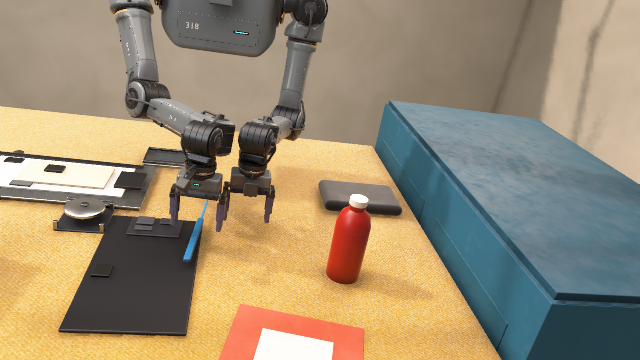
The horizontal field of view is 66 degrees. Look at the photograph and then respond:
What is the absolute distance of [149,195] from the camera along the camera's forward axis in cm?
134.7

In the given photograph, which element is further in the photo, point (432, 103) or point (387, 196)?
point (432, 103)

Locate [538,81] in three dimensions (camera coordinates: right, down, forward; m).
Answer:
(1.475, -0.665, 3.334)

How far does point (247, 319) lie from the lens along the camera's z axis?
974 millimetres

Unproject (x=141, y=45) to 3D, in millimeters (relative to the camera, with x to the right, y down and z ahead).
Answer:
(-465, -350, 1286)

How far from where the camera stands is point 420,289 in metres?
1.168

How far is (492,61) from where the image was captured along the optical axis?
365.9 cm

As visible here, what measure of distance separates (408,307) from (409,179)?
583 millimetres

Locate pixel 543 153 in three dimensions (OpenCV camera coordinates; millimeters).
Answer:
(735, -87, 1624)

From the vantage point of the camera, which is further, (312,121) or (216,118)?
(312,121)

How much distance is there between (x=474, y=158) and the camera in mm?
1466

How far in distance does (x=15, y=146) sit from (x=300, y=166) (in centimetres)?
87.0

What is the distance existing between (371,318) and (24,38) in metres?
3.133

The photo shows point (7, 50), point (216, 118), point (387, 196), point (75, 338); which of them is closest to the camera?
point (75, 338)

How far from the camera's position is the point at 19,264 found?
1.012m

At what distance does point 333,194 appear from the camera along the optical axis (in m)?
1.462

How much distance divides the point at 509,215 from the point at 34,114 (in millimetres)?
1563

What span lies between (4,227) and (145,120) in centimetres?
249.3

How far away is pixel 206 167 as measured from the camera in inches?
42.53

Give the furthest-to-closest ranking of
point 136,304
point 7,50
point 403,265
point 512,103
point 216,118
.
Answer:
point 512,103 > point 7,50 > point 403,265 > point 216,118 > point 136,304

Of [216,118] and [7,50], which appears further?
[7,50]

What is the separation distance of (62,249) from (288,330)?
53.2 centimetres

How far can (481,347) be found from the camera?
1.021m
